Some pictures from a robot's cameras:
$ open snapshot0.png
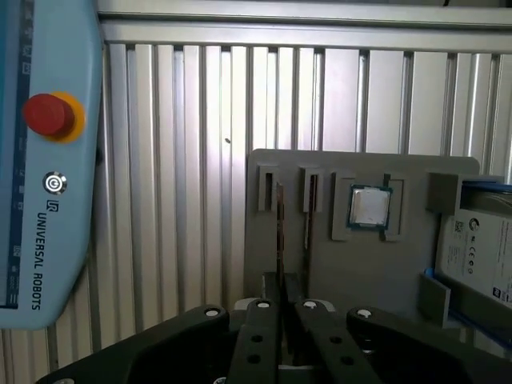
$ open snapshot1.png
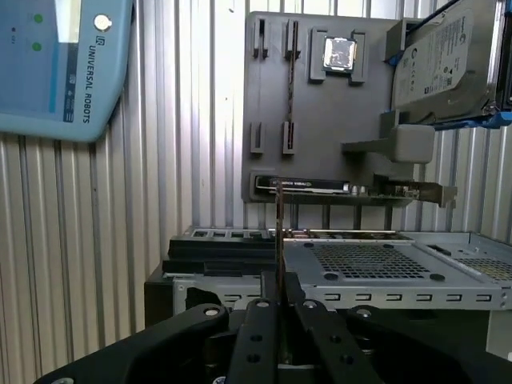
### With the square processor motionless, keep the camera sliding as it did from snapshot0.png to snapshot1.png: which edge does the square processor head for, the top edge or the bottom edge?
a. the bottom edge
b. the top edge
b

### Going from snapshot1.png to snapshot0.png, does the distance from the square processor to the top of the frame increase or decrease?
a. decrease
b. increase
b

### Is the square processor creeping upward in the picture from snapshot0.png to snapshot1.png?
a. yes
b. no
a

